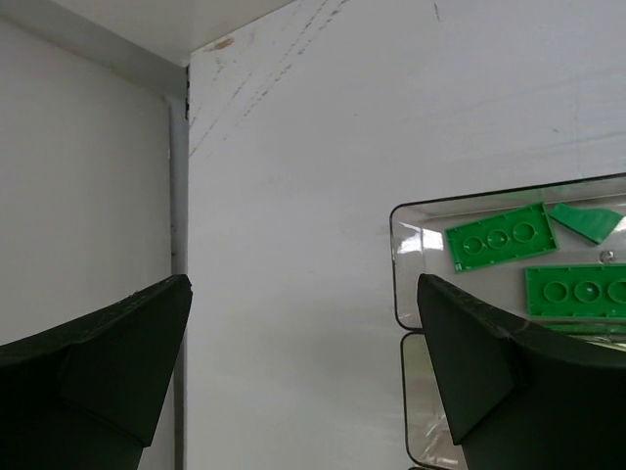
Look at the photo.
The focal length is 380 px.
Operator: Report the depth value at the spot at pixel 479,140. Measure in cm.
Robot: The camera is 27 cm from the spot at pixel 479,140.
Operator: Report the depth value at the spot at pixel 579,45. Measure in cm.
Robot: The camera is 24 cm from the spot at pixel 579,45.
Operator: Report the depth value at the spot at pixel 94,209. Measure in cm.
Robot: The camera is 45 cm from the spot at pixel 94,209.
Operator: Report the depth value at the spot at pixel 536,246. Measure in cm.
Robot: The camera is 24 cm from the spot at pixel 536,246.
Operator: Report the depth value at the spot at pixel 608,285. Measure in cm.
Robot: The camera is 22 cm from the spot at pixel 608,285.
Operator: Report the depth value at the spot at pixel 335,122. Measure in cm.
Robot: The camera is 34 cm from the spot at pixel 335,122.
